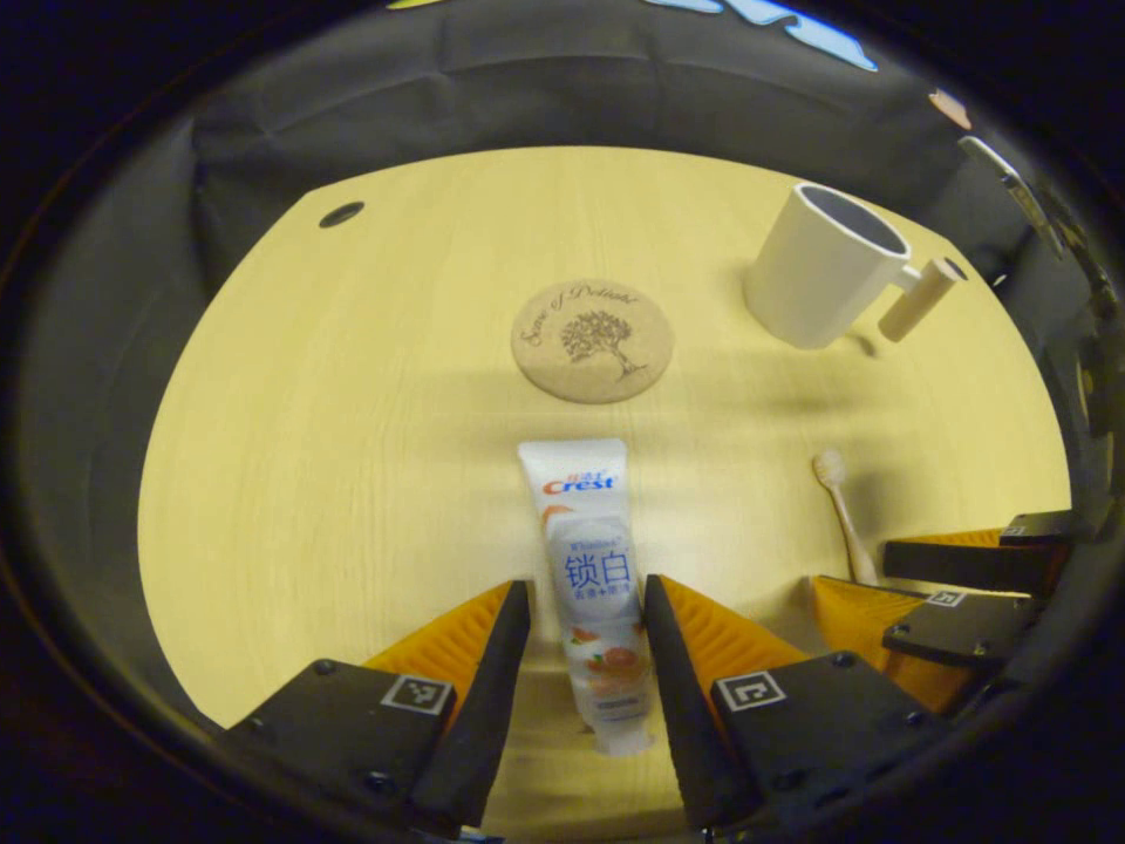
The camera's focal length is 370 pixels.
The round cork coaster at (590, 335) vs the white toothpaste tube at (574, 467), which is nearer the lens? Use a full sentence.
Looking at the round cork coaster at (590, 335) and the white toothpaste tube at (574, 467), what sits nearer the lens is the white toothpaste tube.

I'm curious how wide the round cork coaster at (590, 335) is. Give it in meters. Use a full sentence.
The round cork coaster at (590, 335) is approximately 0.090 m in width.

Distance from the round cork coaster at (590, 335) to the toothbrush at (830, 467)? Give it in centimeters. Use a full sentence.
Measured point to point, the toothbrush at (830, 467) and the round cork coaster at (590, 335) are 15.9 cm apart.

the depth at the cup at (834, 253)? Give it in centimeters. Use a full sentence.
The range from the camera to the cup at (834, 253) is 13.9 cm.

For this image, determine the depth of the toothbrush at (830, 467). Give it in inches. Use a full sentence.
The toothbrush at (830, 467) has a depth from the camera of 6.8 in.

